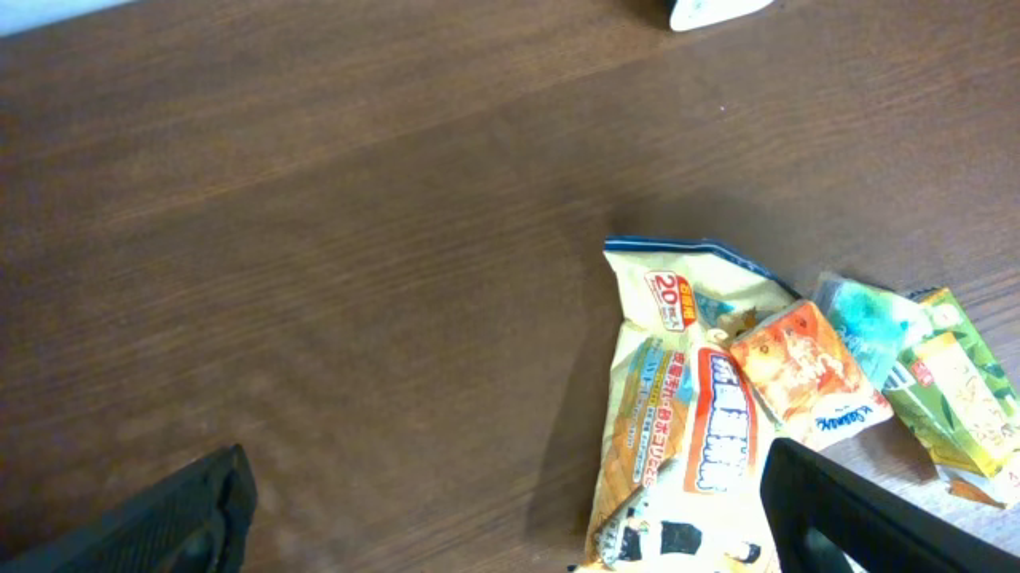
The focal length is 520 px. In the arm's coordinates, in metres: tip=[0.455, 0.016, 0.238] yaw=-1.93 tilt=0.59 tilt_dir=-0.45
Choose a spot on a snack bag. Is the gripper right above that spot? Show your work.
Snack bag: pixel (823, 400)
Going straight down, the gripper lands at: (487, 388)
Offset right in the picture ≈ 0.185 m
Offset up in the picture ≈ -0.003 m
Picture right, in the arm's axes = (cos(yaw), sin(yaw)) = (cos(-1.93), sin(-1.93)) = (-0.352, -0.936)
Picture up, in the arm's axes = (-sin(yaw), cos(yaw)) = (0.936, -0.352)
Move = offset right * picture right + offset up * picture up = 0.185 * (-0.352, -0.936) + (-0.003) * (0.936, -0.352) = (-0.068, -0.172) m
Goal = tip + move = (0.455, 0.016) + (-0.068, -0.172) = (0.387, -0.156) m
Distance to move = sqrt((-0.068)^2 + (-0.172)^2) = 0.185 m
Lined up (within 0.02 m)? 0.185 >= 0.02, so no
